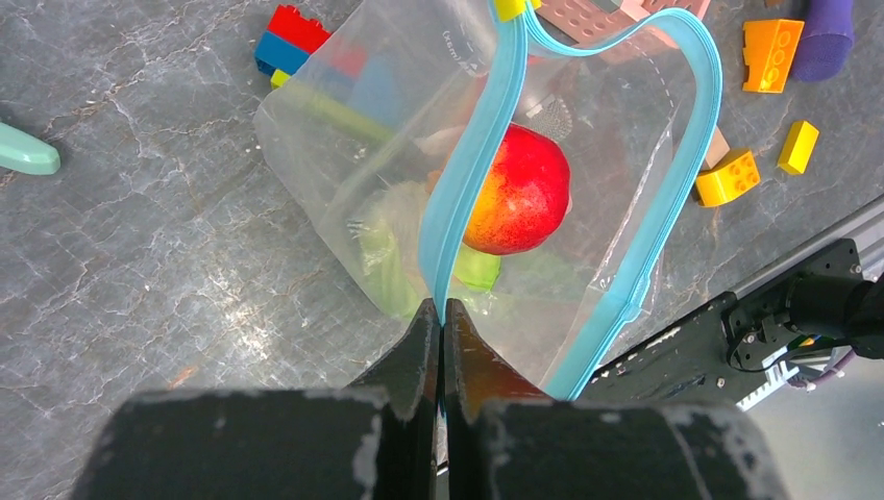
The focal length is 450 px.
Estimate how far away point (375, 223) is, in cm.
32.9
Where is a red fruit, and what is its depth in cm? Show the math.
Position in the image: (520, 208)
Edges: (500, 254), (550, 139)
Size in the image = sqrt((550 - 500)^2 + (254 - 139)^2) = 125 px
Physical size: about 6.6 cm
Distance from the camera = focal length * physical size / size in the image = 450 * 6.6 / 125 = 23.8 cm
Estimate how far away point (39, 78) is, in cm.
27.8
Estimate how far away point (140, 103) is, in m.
0.295
